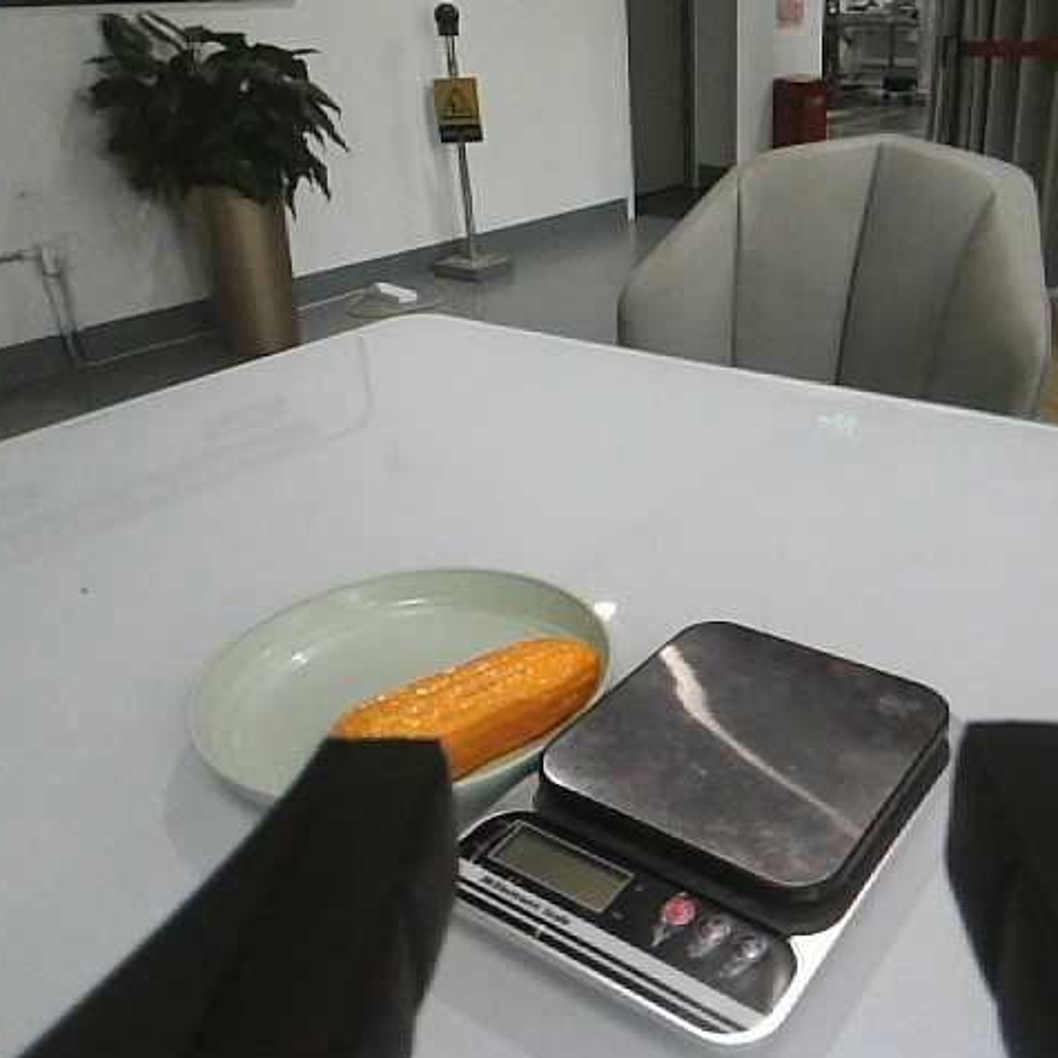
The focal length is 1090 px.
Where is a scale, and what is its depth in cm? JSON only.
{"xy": [700, 834], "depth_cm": 41.0}
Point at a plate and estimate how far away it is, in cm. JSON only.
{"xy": [368, 635], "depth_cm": 59.5}
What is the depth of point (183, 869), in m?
0.454
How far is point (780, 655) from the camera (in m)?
0.516
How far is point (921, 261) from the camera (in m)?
1.175
